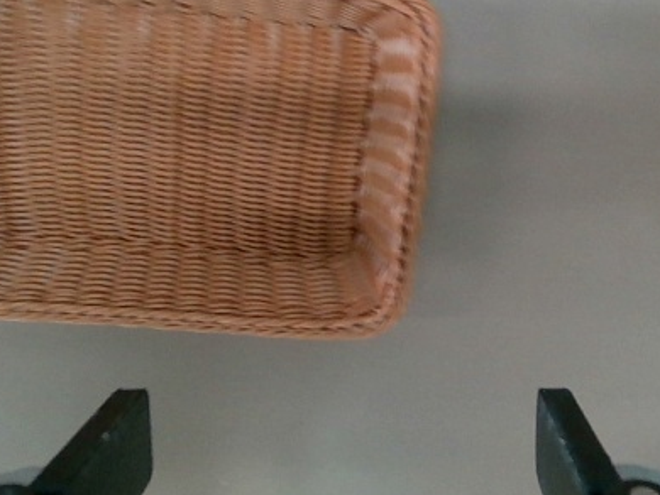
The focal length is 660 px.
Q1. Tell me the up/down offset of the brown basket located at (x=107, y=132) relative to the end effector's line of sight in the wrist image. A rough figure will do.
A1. It's 5 centimetres up.

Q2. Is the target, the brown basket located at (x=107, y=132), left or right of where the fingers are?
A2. Looks like left.

